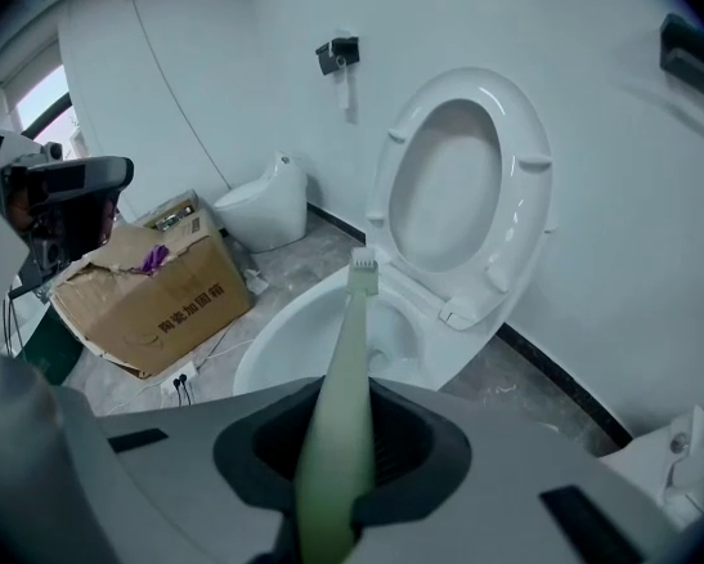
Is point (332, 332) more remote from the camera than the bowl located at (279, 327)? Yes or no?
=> Yes.
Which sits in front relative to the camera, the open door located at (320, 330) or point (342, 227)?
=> No open door in view.
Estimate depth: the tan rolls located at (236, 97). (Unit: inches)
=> Not in frame.
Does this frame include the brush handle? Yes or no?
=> Yes.
